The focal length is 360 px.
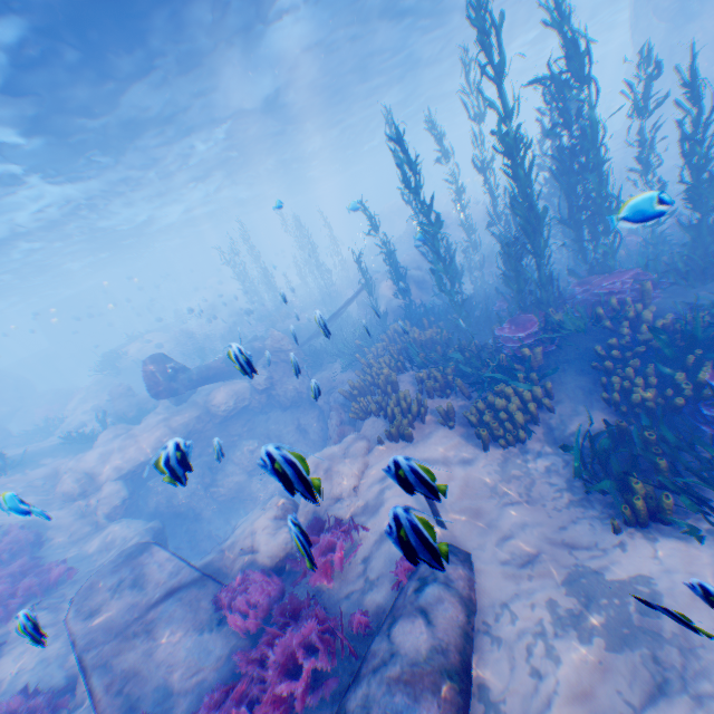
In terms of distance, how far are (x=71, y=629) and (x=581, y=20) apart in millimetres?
46689

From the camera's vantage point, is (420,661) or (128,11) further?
(128,11)

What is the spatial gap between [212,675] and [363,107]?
3305cm

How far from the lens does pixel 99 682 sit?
5.43 m

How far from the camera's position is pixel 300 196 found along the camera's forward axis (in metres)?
62.4

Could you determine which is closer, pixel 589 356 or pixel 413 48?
pixel 589 356

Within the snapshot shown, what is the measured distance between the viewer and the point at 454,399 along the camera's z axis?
29.4 ft

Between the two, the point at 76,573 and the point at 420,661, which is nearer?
the point at 420,661

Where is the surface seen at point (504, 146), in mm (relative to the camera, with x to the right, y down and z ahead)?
(3274, -4657, 7906)

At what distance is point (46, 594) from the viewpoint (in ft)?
31.3

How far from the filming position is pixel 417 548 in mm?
2561

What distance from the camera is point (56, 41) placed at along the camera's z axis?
10.0 metres

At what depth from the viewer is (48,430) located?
77.3 feet

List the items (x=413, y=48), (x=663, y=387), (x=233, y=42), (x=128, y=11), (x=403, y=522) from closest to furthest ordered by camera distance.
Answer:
(x=403, y=522)
(x=663, y=387)
(x=128, y=11)
(x=233, y=42)
(x=413, y=48)

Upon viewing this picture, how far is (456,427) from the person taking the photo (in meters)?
8.19

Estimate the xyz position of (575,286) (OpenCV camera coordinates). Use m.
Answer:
(5.66, -1.84, 9.27)

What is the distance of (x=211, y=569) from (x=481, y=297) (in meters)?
12.5

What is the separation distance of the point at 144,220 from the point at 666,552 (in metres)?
40.2

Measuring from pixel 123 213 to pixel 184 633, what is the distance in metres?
31.8

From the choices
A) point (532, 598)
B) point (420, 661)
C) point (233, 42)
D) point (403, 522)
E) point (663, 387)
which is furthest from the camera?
point (233, 42)

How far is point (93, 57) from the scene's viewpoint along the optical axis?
11180mm

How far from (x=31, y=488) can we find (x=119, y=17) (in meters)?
16.7

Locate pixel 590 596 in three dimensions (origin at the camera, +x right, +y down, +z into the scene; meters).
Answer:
(2.97, 3.04, 4.53)
